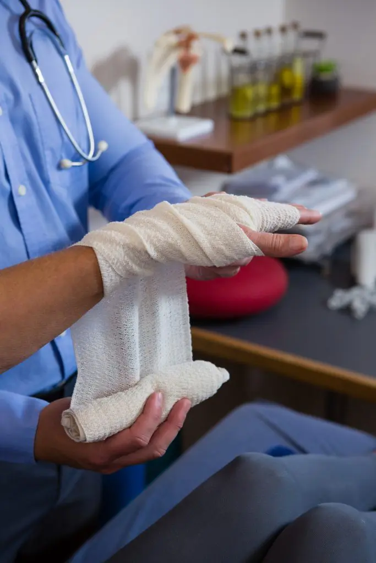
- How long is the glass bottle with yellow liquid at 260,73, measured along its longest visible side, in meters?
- Measured end to end, the glass bottle with yellow liquid at 260,73 is approximately 0.162 m.
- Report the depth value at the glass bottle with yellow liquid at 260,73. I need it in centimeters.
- The z-distance from the camera to the glass bottle with yellow liquid at 260,73 is 192.9 cm.
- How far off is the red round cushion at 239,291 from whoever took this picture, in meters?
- In this image, the depth of the red round cushion at 239,291 is roughly 1.716 m.
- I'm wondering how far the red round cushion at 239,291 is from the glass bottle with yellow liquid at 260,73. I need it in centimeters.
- Between the glass bottle with yellow liquid at 260,73 and the red round cushion at 239,291, the distance is 46.7 cm.
